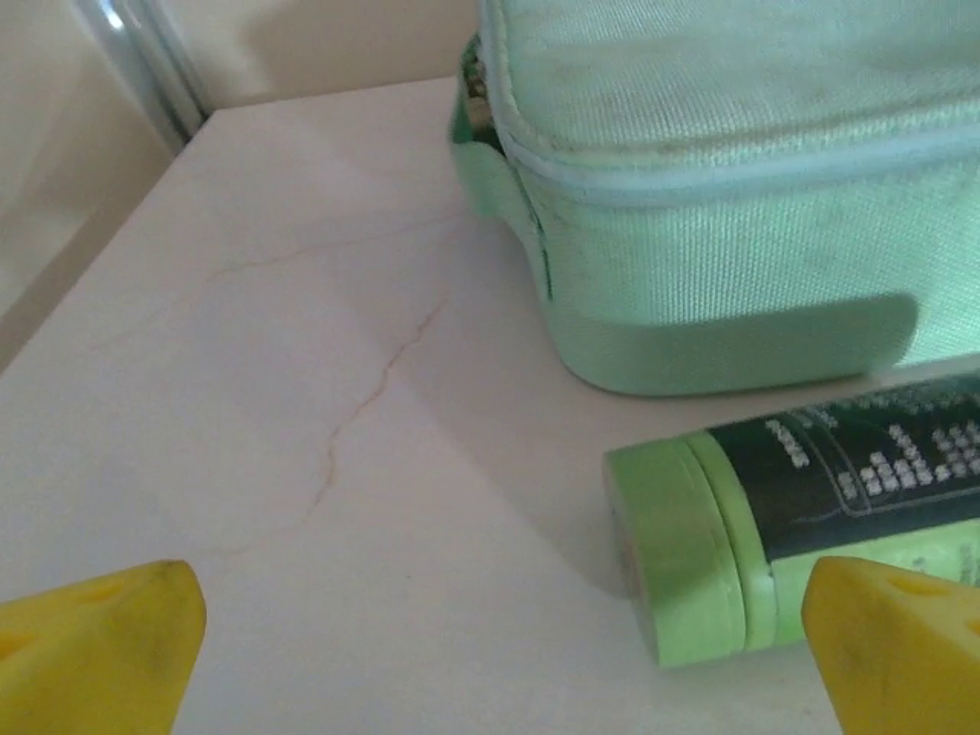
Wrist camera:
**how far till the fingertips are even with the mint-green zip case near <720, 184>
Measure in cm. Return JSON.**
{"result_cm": 6.5}

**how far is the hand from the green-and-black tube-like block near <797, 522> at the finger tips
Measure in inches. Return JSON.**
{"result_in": 2.4}

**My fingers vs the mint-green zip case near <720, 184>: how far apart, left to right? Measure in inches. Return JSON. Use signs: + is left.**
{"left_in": -1.9}

